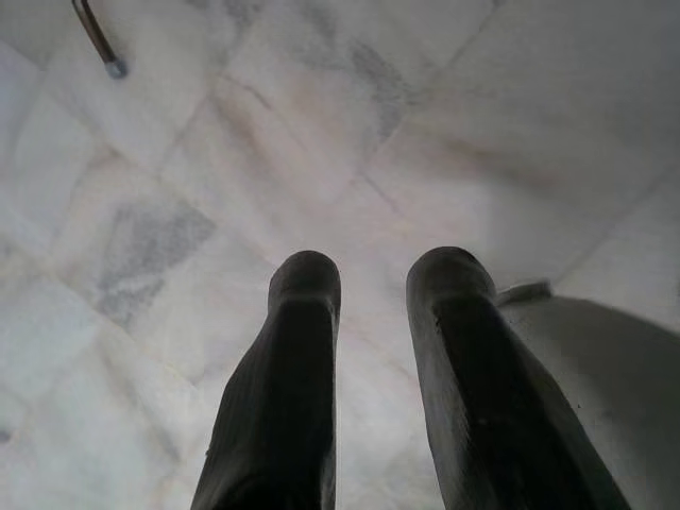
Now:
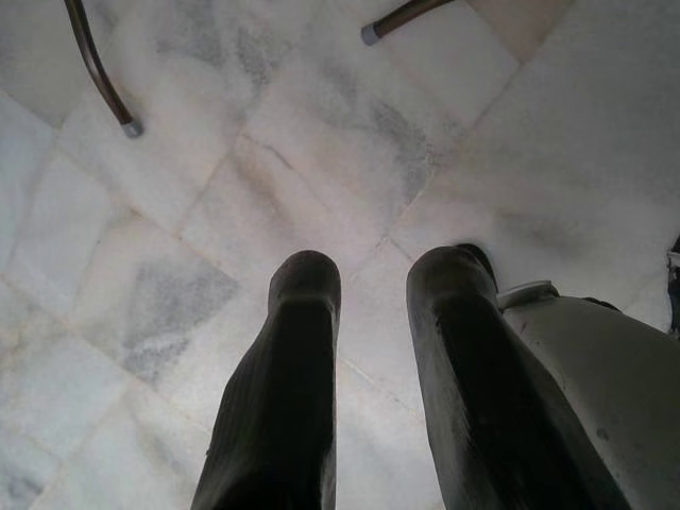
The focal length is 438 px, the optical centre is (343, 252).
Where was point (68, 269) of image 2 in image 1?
[47, 210]
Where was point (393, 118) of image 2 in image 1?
[370, 58]
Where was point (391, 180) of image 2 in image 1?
[367, 119]
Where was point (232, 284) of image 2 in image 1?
[208, 224]
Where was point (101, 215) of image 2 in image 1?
[82, 155]
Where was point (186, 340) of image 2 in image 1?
[161, 281]
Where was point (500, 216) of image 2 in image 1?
[474, 154]
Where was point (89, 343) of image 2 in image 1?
[65, 285]
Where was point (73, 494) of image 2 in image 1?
[42, 441]
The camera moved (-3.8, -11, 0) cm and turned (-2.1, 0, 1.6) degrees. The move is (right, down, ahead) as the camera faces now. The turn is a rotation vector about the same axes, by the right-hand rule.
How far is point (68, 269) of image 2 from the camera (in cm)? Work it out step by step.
Match in image 1: (47, 210)
Lens distortion: small
Without the rotation = (47, 210) rotated by (2.1, 0, -1.6) degrees = (45, 202)
Shift in y = 202 − 269 = -67 px
Pixels from centre = 202 − 252 = -50 px
Depth = (focal length × move down − pixels from centre × move ahead) / shift = (438 × (-11) − (-50) × 0) / (-67) = (-4818 − 0) / (-67) = -4818 / (-67) = 71.9 cm
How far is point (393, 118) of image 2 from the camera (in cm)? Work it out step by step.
Match in image 1: (370, 58)
Lens distortion: small
Without the rotation = (370, 58) rotated by (2.1, 0, -1.6) degrees = (365, 38)
Shift in y = 38 − 118 = -80 px
Pixels from centre = 38 − 252 = -214 px
Depth = (focal length × move down − pixels from centre × move ahead) / shift = (438 × (-11) − (-214) × 0) / (-80) = (-4818 − 0) / (-80) = -4818 / (-80) = 60.2 cm
